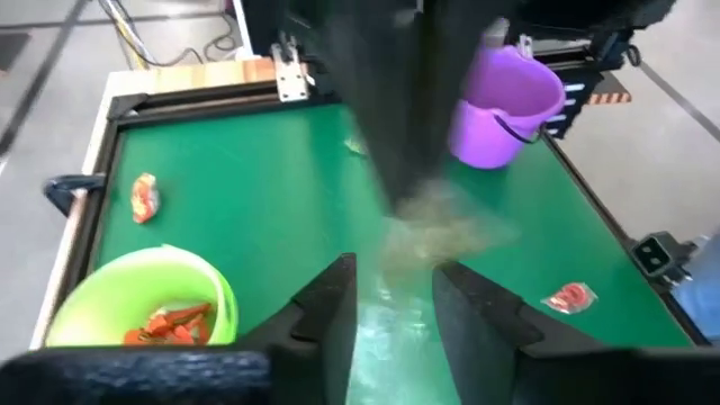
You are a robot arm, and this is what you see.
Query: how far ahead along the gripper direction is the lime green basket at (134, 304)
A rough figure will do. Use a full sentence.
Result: Measured along the approach axis, the fingertips are short of the lime green basket by 23 cm.
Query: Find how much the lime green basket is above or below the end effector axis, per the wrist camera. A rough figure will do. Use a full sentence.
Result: Seen from the wrist camera, the lime green basket sits off the gripper axis vertically, at 18 cm down.
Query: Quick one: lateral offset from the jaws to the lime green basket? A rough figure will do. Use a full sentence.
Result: Measured left/right from the fingertips, the lime green basket sits 26 cm to the left.
